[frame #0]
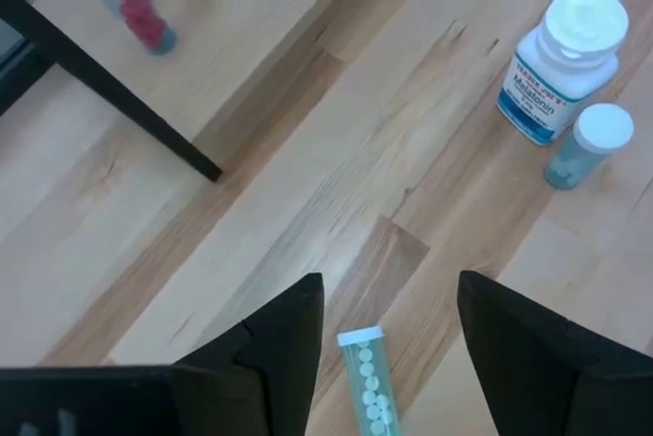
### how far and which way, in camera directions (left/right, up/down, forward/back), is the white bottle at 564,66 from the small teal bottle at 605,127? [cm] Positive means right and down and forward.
(-2.0, -3.2, 0.1)

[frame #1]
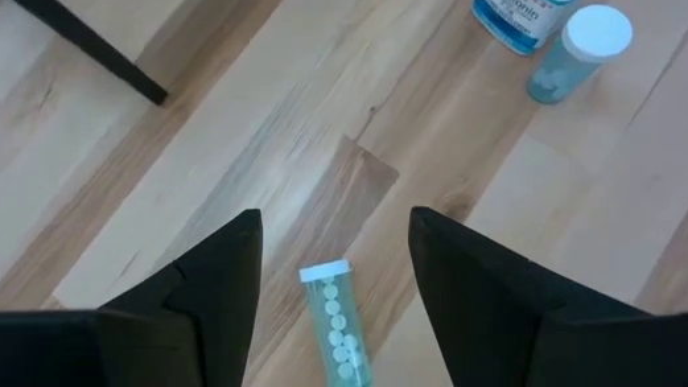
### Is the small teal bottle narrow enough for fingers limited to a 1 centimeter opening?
No

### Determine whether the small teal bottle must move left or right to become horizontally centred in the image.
left

